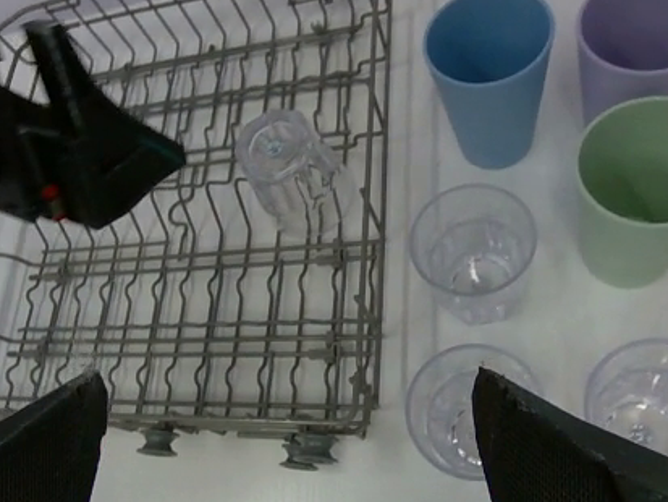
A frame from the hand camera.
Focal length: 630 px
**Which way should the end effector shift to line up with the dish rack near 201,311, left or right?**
left

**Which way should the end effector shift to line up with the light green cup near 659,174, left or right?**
right

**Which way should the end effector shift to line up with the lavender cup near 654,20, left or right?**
right

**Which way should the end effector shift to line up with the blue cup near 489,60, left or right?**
right

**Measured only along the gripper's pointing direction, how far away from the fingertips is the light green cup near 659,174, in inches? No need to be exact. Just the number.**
10

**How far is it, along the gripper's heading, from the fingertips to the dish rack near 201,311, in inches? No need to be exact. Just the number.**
11

